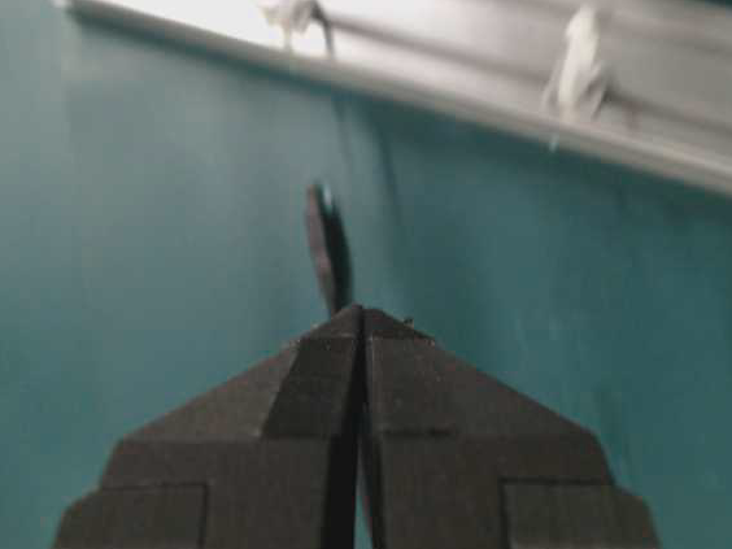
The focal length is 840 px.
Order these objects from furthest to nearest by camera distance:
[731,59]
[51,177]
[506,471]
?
1. [51,177]
2. [731,59]
3. [506,471]

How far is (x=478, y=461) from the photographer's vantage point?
79mm

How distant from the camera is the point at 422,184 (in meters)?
0.348

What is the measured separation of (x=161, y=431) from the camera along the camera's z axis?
84 mm

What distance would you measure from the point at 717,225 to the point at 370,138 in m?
0.142

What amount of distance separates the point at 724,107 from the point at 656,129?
26 mm

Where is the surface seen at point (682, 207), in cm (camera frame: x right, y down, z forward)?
(12.1, -2.6, 32.3)

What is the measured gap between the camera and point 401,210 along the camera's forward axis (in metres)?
0.347

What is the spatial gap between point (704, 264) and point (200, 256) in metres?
0.204

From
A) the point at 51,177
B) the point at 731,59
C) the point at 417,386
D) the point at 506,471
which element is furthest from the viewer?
the point at 51,177

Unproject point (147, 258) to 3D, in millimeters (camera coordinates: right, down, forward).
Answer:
(-96, -7, 369)

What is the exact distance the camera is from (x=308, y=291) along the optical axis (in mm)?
349

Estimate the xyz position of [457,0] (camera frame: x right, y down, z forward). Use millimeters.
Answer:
(38, -115, 357)

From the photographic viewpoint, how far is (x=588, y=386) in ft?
1.048

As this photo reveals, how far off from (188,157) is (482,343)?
0.503ft

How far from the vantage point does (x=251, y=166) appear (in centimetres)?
36.7

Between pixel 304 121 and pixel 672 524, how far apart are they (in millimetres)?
219

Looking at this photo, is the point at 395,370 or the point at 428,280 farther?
the point at 428,280

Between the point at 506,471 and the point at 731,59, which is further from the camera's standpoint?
the point at 731,59

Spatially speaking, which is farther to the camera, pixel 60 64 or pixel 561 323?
pixel 60 64

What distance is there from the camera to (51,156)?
0.390 metres

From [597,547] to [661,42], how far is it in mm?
300

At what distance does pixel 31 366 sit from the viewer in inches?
14.73
